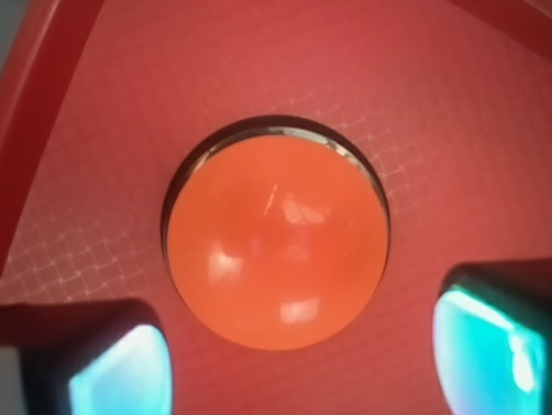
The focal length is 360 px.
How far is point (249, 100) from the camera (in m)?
0.144
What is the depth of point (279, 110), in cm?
14.5
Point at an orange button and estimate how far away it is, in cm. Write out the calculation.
Position in the image: (276, 229)
Endpoints: (164, 242), (387, 242)
Span in pixels = 387 - 164 = 223 px
Physical span ~ 7.0 cm
Depth = focal length * physical span / span in pixels = 360 * 7.0 / 223 = 11.3 cm
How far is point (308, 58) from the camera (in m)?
0.145
